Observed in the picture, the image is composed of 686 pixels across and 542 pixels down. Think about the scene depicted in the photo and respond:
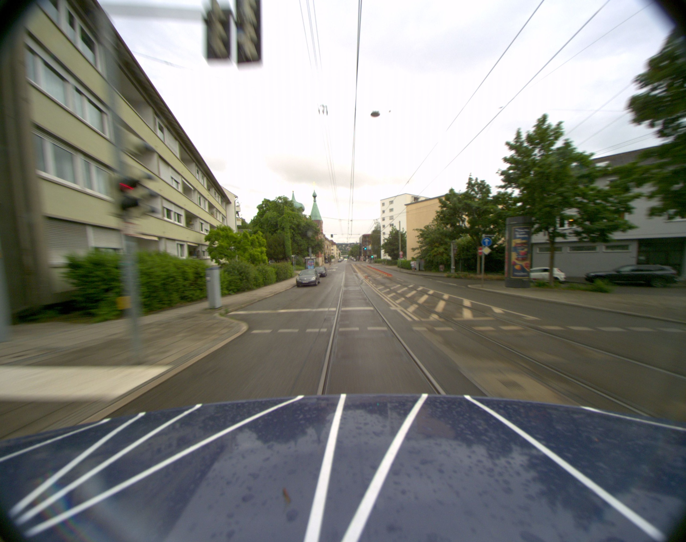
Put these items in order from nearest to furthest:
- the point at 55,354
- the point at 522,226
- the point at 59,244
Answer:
1. the point at 55,354
2. the point at 59,244
3. the point at 522,226

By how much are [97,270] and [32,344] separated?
8.49 ft

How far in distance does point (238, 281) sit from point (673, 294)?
2737 centimetres

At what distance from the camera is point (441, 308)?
993 cm

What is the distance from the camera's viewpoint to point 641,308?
9.56m

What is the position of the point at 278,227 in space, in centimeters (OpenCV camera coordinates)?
(-1518, -1046, 5514)

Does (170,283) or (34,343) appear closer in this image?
(34,343)

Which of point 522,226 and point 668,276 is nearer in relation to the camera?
point 522,226

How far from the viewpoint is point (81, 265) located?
7.23 meters

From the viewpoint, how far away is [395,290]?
1735 cm

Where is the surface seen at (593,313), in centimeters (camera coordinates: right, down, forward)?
(902, 145, 872)

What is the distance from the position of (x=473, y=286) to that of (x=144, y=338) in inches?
790

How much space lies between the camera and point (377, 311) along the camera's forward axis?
9611mm

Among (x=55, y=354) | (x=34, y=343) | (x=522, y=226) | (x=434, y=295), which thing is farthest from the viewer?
(x=522, y=226)

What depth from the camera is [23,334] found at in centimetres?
655

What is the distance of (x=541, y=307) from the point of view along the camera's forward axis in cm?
999

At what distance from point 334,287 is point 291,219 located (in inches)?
1442

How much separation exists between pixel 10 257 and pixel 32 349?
399 cm

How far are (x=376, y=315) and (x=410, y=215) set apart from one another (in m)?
41.7

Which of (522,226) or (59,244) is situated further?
(522,226)

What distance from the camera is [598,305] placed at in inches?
402

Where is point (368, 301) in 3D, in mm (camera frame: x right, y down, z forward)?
(1255, 1440, 12540)

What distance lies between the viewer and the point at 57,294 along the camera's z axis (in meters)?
7.83
